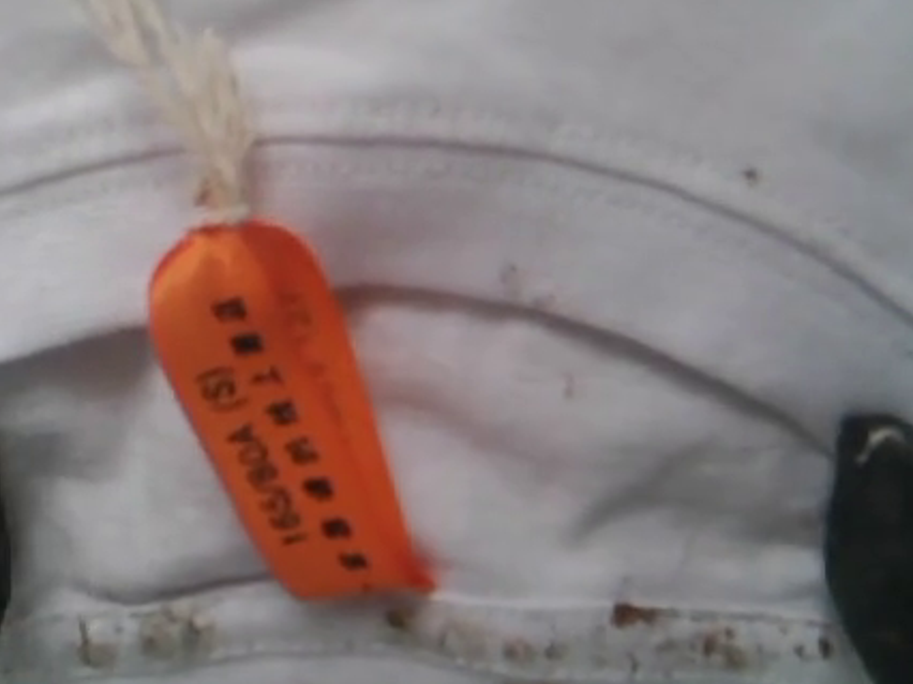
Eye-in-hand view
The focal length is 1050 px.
1. Along the gripper's pointing direction, how far is the fingertip plane from the T-shirt @ (667, 78)?
0.8 centimeters
2. What side-to-side motion aligns the claw with the T-shirt @ (667, 78)?
2.6 centimeters right
3. How should I move, left or right, to get my gripper in line with the orange neck tag @ (247, 324)?
left
4. From the camera's perspective on the wrist, up or down to point at the T-shirt @ (667, 78)?
up
